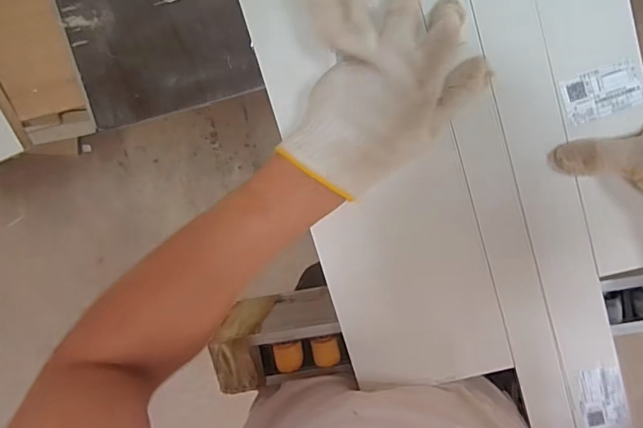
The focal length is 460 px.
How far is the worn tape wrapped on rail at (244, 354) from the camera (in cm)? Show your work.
Edge pixels: (247, 298), (232, 394)
Physical size: about 10.5 cm
Size in pixels = sqrt((247 - 232)^2 + (394 - 298)^2) = 97 px
Depth = focal length * physical size / size in pixels = 460 * 10.5 / 97 = 49.8 cm
